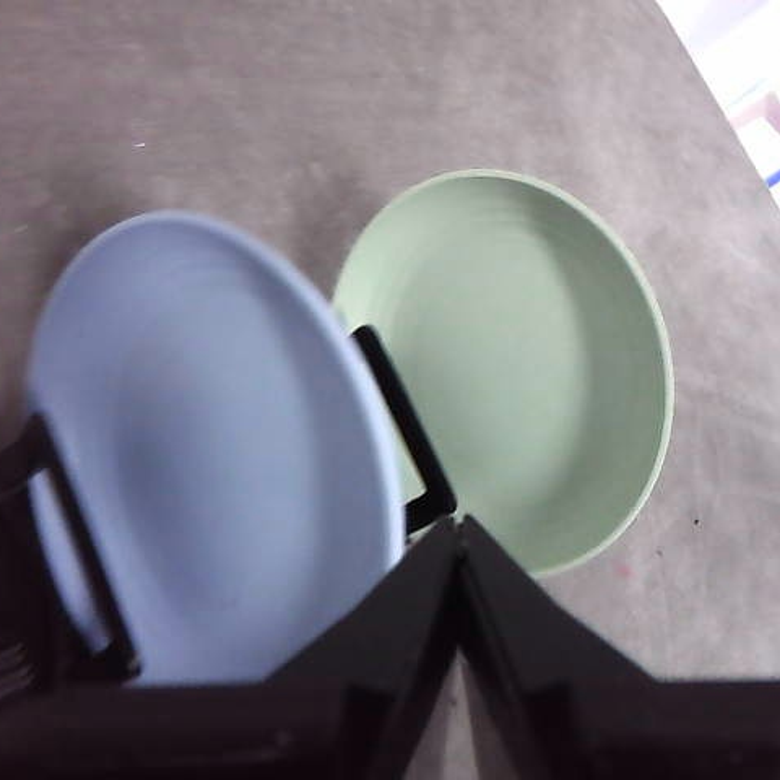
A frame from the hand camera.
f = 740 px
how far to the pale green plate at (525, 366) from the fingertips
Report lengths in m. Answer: roughly 0.256 m
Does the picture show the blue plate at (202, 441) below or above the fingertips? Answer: above
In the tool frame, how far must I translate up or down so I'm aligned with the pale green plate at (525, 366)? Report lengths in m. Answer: 0.048 m down
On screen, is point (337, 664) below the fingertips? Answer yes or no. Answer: yes
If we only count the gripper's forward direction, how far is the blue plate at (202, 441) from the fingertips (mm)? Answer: roughly 169 mm
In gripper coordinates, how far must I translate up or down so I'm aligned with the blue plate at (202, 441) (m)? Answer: 0.053 m down
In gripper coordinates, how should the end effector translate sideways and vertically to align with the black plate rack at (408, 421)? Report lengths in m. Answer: 0.025 m to the left; 0.077 m down
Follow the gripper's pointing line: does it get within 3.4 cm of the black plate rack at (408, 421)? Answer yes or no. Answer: no
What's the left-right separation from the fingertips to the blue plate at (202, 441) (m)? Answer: 0.104 m to the left
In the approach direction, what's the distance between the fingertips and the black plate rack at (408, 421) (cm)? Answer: roughly 24.6 cm
